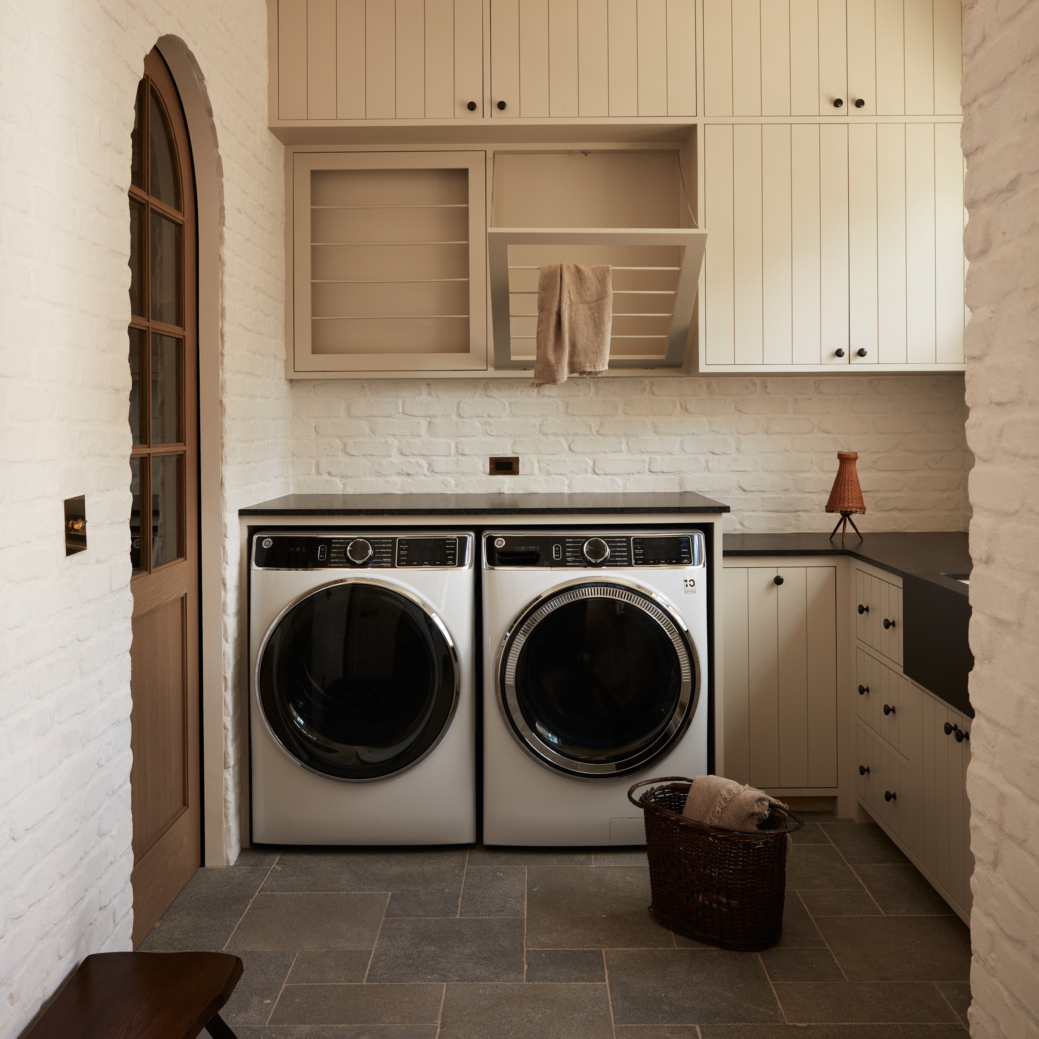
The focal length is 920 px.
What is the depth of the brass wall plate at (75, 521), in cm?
161.6
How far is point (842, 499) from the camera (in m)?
2.998
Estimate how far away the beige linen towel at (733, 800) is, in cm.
214.5
